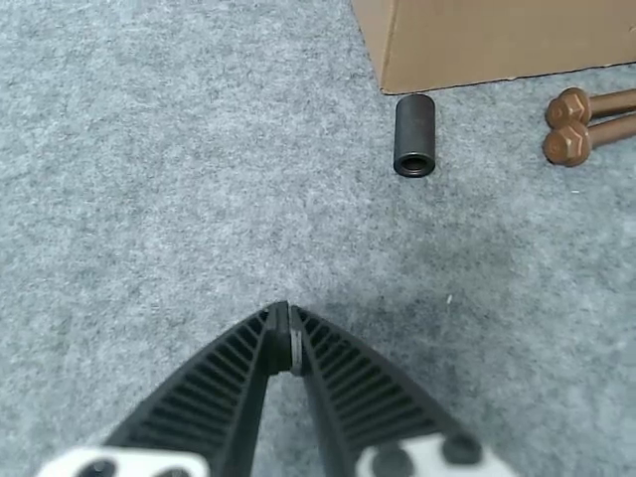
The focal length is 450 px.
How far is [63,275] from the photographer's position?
0.603 ft

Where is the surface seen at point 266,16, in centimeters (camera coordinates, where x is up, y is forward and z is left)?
(12.6, 25.5, 2.8)

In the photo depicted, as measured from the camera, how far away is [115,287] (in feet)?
0.60

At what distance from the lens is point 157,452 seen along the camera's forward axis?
76mm

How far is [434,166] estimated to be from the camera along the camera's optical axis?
19.9 centimetres

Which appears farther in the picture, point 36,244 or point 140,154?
point 140,154

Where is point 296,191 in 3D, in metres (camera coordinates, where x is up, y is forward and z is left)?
(0.022, 0.202, 0.009)

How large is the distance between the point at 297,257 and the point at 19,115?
15.9cm

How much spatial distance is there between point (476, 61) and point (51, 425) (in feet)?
0.77

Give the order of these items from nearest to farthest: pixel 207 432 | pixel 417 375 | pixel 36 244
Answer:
pixel 207 432
pixel 417 375
pixel 36 244

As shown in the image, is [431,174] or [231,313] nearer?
[231,313]

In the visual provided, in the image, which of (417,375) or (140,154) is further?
(140,154)

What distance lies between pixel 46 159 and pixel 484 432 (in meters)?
0.22

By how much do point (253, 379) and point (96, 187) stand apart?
0.14 m

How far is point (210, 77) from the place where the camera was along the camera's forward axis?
0.23 metres

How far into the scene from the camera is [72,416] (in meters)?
0.16

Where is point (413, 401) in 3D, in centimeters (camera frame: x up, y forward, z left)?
(-3.2, 8.9, -1.9)

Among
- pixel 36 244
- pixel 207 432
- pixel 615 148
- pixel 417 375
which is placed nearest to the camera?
pixel 207 432

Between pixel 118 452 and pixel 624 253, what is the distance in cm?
19.9

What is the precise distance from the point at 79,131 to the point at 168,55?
0.06 metres

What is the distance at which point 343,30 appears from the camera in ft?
0.82

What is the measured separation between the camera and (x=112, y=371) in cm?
16.7

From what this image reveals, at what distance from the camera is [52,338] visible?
0.566 feet
